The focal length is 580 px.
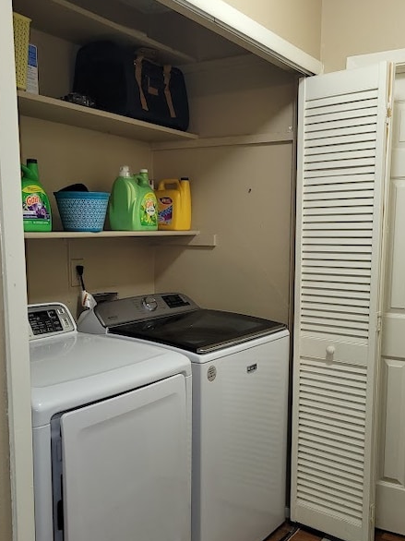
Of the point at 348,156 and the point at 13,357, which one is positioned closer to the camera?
the point at 13,357

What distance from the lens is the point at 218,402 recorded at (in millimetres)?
2170

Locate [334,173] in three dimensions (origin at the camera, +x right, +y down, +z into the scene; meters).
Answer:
(0.56, -0.41, 2.48)

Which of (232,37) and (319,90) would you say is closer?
(232,37)

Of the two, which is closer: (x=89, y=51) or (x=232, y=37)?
(x=232, y=37)

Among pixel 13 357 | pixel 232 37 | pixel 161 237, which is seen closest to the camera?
pixel 13 357

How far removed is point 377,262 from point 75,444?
1430 millimetres

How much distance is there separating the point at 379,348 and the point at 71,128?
5.28ft

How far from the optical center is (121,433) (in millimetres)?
1719

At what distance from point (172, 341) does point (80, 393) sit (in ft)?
1.98

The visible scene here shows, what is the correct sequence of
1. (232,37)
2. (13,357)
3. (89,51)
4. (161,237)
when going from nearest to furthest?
1. (13,357)
2. (232,37)
3. (89,51)
4. (161,237)

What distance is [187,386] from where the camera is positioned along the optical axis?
2015 mm

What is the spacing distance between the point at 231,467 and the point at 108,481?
2.41ft

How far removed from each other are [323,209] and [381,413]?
3.23ft

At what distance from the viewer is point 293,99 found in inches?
105

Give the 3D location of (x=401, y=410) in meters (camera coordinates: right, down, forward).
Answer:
(0.92, 0.64, 2.60)

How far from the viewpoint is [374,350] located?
2.40 meters

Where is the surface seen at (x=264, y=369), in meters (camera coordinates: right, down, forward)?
(0.26, 0.42, 2.44)

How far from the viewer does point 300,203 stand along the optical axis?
2.58 metres

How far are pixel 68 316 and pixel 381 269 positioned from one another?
51.1 inches

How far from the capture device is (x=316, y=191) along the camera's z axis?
253cm

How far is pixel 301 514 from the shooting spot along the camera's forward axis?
8.68ft

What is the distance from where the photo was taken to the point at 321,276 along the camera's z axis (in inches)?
100.0
